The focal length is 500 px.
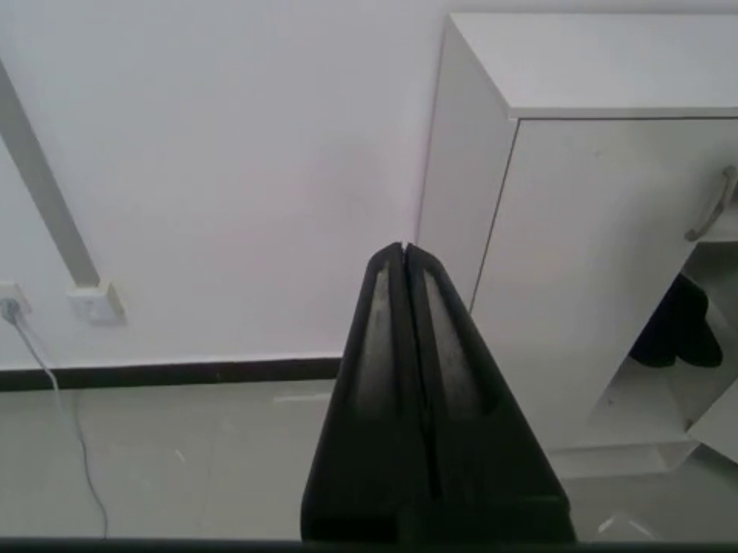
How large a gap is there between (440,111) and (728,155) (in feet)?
0.968

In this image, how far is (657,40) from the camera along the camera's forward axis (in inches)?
19.77

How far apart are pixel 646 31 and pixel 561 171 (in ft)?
0.758

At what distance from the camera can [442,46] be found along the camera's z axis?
1.982 feet

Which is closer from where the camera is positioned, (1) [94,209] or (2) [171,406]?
(1) [94,209]

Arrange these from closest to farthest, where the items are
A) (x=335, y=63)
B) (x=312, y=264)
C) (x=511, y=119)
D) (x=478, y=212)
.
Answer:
(x=511, y=119)
(x=478, y=212)
(x=335, y=63)
(x=312, y=264)

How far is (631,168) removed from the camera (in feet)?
1.415

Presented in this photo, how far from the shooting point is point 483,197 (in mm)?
467

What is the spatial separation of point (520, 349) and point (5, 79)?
0.684 metres

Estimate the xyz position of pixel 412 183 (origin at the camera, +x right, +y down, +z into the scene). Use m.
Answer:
(0.063, -0.135, 0.736)

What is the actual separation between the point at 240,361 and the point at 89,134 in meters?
0.497

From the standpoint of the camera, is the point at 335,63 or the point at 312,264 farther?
the point at 312,264

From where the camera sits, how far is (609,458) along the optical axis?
3.042 feet

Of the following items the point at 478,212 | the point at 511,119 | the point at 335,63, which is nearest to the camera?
the point at 511,119

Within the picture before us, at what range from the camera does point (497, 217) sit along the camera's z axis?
44.6cm

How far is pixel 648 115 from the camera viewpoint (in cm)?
39.6

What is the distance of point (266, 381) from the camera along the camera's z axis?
1.024 meters

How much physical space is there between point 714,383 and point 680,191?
0.491 m

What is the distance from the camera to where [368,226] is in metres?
0.784

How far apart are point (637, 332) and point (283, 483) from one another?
24.75 inches

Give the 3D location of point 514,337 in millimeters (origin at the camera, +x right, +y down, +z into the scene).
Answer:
(166, 69, 580)

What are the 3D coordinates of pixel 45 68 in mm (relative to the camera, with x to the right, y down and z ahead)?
(-378, -243, 582)

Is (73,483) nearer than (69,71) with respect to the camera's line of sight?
No
